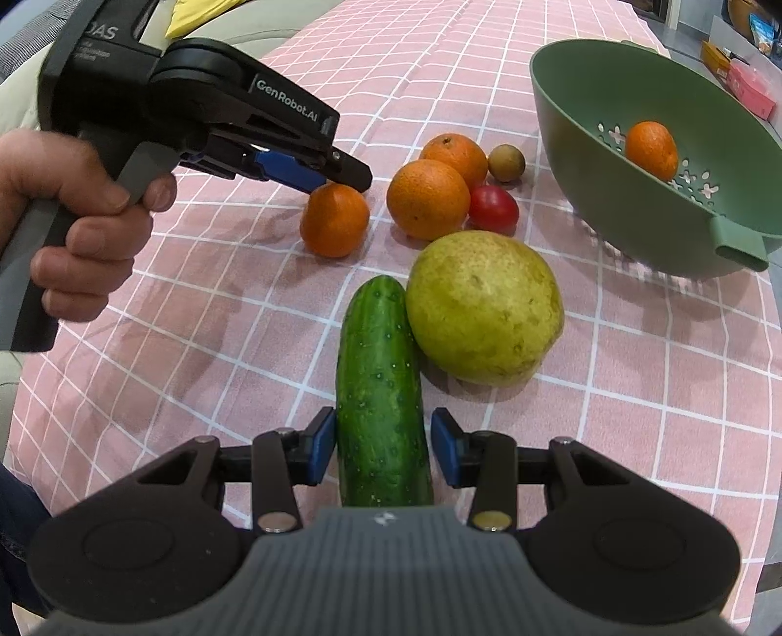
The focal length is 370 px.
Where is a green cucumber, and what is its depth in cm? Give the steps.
Pixel: (379, 372)
Edges: (336, 393), (421, 389)
Span in pixels = √((421 − 336)² + (393 − 389)²) = 85 px
Actual span ≈ 3.1 cm
Depth = focal length × actual span / span in pixels = 370 × 3.1 / 85 = 13.5 cm
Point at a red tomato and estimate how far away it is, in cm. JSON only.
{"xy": [494, 208], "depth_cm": 19.1}
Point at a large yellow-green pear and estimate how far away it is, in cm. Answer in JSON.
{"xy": [484, 308], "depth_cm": 12.7}
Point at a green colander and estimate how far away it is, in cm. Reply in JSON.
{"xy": [577, 162], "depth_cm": 14.8}
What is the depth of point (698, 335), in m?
0.155
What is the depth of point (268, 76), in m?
0.109
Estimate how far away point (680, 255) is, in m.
0.132
